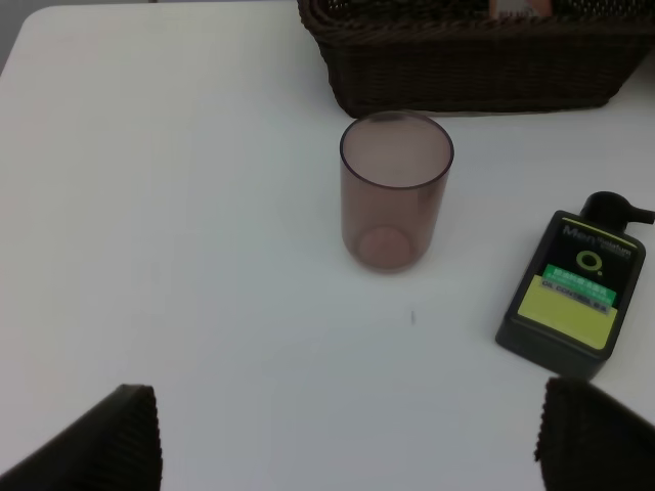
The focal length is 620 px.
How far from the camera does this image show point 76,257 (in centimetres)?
46.2

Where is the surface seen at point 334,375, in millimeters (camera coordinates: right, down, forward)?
(5, 86, 401)

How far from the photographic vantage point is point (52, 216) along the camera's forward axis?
1.597ft

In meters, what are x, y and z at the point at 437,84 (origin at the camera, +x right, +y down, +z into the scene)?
(0.092, -0.130, 0.517)

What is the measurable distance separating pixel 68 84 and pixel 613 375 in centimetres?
51.9

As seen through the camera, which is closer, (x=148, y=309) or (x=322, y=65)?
(x=148, y=309)

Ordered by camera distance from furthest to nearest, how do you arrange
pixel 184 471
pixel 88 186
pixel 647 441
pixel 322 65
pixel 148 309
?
1. pixel 322 65
2. pixel 88 186
3. pixel 148 309
4. pixel 184 471
5. pixel 647 441

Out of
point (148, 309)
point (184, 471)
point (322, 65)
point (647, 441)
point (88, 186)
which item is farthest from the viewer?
point (322, 65)

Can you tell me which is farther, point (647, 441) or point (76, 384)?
point (76, 384)

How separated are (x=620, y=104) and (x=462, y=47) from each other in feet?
0.596

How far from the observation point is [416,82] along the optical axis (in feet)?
1.686

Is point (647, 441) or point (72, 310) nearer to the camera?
point (647, 441)

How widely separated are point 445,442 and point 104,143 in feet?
1.210

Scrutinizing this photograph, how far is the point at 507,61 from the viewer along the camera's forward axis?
49.4 centimetres

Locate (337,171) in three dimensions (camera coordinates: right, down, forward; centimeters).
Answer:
(0.9, -5.8, 51.5)

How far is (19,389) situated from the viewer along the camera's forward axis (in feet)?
1.306

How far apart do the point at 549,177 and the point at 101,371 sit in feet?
1.207

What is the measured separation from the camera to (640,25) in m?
0.451

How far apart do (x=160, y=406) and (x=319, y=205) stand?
0.194 meters

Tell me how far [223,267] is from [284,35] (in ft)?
0.958

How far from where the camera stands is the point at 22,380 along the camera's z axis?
402 millimetres

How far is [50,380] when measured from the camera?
0.401 metres

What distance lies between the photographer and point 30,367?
1.336ft
